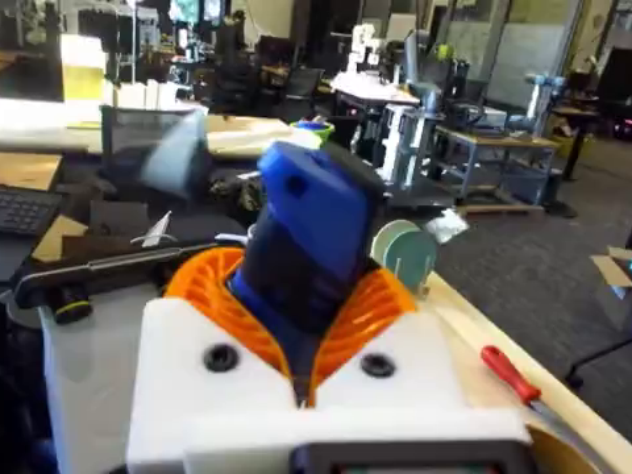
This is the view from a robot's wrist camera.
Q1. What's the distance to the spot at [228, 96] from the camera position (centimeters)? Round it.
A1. 369 centimeters

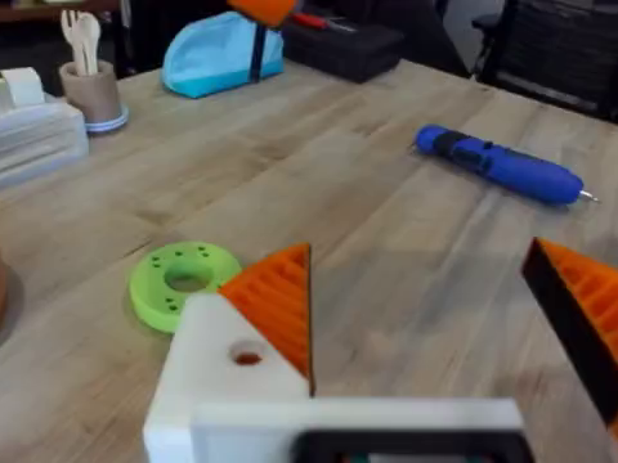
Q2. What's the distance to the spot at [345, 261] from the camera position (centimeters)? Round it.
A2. 43 centimeters

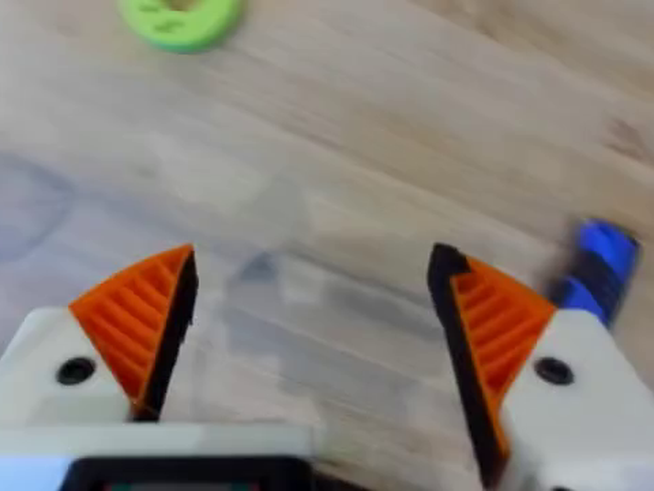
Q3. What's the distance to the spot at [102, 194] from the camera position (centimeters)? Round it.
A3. 39 centimeters

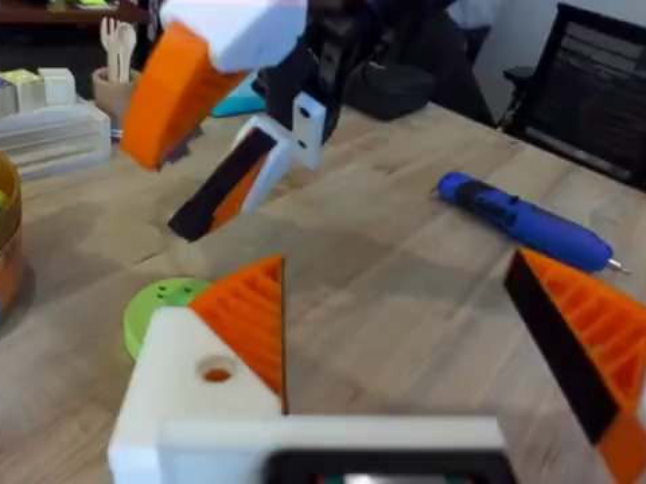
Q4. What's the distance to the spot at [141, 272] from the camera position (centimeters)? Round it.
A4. 40 centimeters

